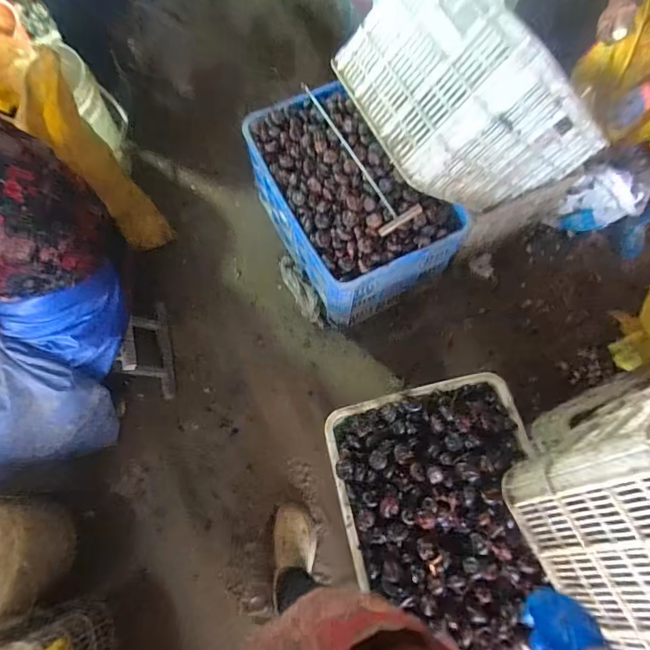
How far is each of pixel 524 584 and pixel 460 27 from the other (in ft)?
3.462

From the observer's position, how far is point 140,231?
1.364 m

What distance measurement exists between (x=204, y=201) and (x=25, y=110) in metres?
0.652

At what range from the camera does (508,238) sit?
1486 millimetres

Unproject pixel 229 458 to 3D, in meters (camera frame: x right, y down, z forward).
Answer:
(-0.279, 0.394, 1.286)

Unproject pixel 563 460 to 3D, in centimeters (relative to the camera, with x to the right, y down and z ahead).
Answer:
(40.7, 23.1, 74.7)

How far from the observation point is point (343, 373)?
4.334 ft

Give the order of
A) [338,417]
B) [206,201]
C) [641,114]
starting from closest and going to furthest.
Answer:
[338,417], [641,114], [206,201]

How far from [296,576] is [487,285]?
3.331 feet

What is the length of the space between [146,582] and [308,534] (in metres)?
0.479

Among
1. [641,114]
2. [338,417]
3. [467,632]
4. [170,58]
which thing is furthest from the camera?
[170,58]

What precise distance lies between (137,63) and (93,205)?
131.9 cm

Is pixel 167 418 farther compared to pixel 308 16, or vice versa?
pixel 308 16

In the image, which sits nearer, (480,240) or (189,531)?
(189,531)

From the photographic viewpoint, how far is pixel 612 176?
1.299 m

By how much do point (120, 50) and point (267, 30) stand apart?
628 millimetres

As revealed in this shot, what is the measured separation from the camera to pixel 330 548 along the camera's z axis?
1.162 m

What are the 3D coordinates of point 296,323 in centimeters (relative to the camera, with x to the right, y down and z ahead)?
(-9.3, -0.3, 141.2)

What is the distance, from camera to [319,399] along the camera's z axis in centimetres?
131.5

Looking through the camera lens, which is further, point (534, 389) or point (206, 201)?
point (206, 201)

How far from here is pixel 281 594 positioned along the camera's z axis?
3.495 feet

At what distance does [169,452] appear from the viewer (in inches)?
50.80

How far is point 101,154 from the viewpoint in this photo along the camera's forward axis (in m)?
1.180
